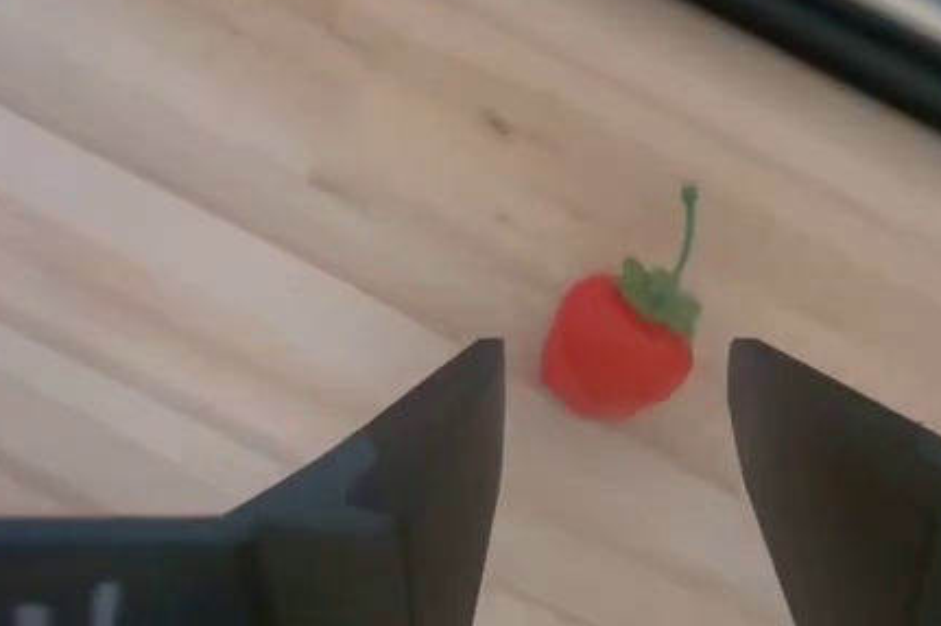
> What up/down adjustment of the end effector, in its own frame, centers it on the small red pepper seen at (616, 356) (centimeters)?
Down by 4.0cm
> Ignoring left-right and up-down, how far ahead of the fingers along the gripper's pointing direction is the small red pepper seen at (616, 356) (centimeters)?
7.0cm
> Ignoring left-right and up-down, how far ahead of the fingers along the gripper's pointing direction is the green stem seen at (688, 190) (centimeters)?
11.9cm
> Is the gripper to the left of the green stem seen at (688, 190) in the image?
Yes
